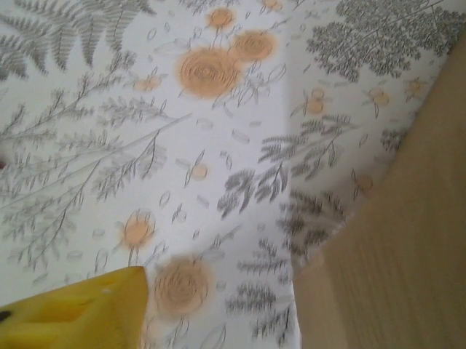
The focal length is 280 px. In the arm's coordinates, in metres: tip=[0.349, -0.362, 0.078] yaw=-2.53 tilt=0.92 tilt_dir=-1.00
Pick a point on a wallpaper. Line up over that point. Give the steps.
Wallpaper: pixel (194, 141)
Where the gripper would land: (235, 291)
Gap right in the picture ≈ -0.025 m
Gap up in the picture ≈ 0.087 m
Picture right, in the arm's axes = (cos(yaw), sin(yaw)) = (cos(-2.53), sin(-2.53)) = (-0.819, -0.574)
Picture up, in the arm's axes = (-sin(yaw), cos(yaw)) = (0.574, -0.819)
Move = gap right × picture right + gap up × picture up = -0.025 × (-0.819, -0.574) + 0.087 × (0.574, -0.819) = (0.070, -0.057) m
Goal = tip + move = (0.349, -0.362) + (0.070, -0.057) = (0.419, -0.419) m
Length of the move = √(0.070² + (-0.057)²) = 0.090 m
Lined up already (within 0.02 m)? 0.090 ≥ 0.02, so no
